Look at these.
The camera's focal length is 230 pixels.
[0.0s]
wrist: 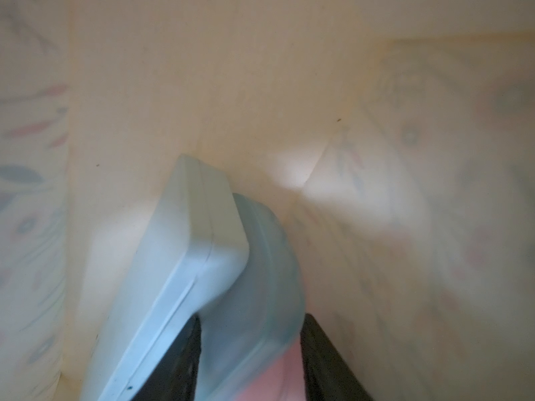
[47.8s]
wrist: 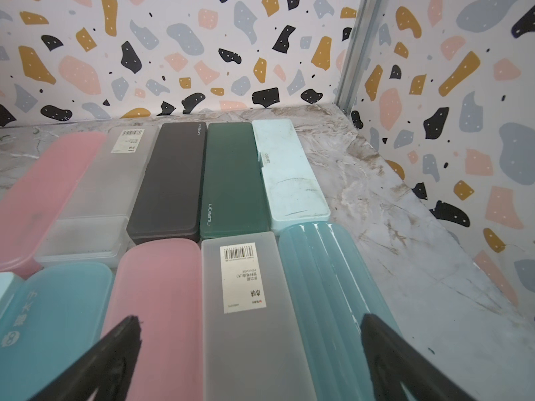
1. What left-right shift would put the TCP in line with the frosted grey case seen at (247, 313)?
left: 4 millimeters
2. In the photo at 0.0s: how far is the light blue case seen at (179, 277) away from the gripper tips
about 39 millimeters
